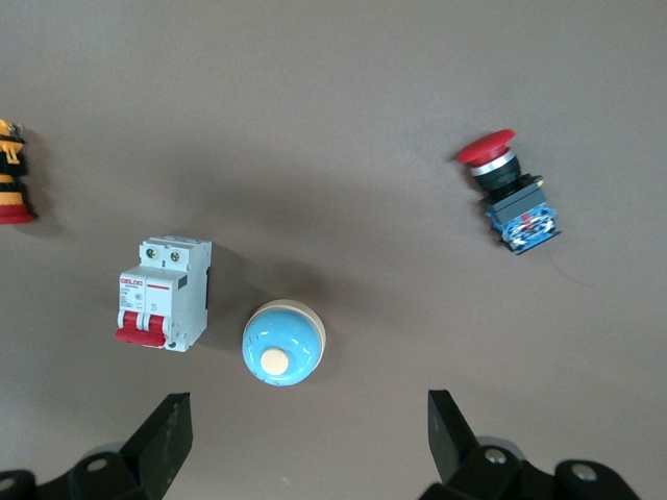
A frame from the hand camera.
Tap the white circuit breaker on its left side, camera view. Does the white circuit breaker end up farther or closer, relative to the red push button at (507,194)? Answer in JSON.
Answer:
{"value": "closer"}
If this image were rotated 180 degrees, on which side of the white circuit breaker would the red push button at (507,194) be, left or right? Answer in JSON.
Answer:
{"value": "left"}
